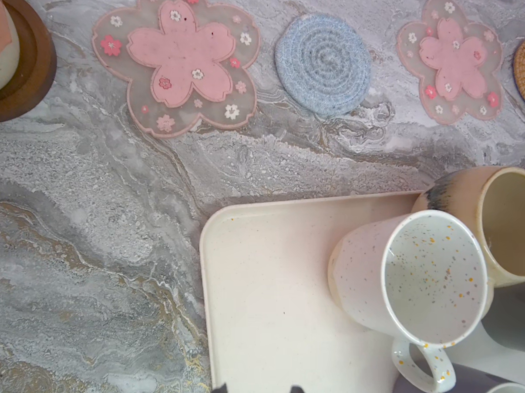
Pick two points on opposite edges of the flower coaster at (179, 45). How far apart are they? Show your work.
Real span ≈ 14.4 cm
Edge pixels: (99, 58), (255, 58)
Span in pixels = 255 − 99 = 156 px
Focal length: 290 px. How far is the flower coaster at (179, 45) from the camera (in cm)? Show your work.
Distance = focal length × real span / span in pixels = 290 × 14.4 / 156 = 26.8 cm
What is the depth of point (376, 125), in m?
0.322
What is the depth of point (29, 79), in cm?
23.7
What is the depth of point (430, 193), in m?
0.267
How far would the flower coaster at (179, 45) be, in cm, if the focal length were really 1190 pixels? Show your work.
Distance = focal length × real span / span in pixels = 1190 × 14.4 / 156 = 109.8 cm
